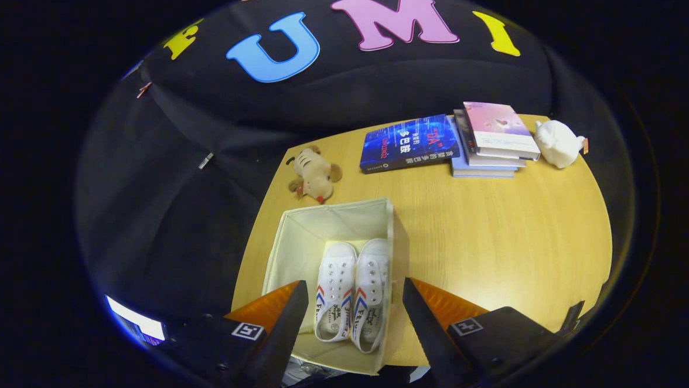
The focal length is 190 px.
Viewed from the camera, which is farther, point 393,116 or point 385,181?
point 393,116

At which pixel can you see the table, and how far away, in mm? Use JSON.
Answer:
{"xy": [502, 236], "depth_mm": 280}

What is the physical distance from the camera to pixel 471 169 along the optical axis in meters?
0.379

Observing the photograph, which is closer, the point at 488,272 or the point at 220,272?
the point at 488,272

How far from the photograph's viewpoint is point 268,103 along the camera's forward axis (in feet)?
2.288

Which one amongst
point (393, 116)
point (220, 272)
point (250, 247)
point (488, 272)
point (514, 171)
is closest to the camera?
point (488, 272)

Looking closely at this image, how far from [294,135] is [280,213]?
18.49 inches

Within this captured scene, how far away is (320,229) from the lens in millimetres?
373

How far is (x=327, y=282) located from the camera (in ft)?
1.082

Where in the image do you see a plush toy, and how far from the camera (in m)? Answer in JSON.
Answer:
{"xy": [314, 176], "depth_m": 0.557}

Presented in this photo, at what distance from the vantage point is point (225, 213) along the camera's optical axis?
901mm

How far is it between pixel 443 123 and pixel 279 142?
2.528ft

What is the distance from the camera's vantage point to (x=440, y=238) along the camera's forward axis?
0.348 meters

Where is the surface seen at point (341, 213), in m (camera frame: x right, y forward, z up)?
(-0.004, 0.303, -0.034)

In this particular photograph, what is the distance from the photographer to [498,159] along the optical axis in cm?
32.8

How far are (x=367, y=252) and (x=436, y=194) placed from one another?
0.755 ft

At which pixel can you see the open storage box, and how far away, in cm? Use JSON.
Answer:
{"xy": [294, 242], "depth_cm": 33.8}

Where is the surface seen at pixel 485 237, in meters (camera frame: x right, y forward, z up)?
(0.281, 0.299, -0.095)

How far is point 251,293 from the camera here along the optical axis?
459 mm

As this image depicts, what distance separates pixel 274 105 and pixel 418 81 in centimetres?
58.1
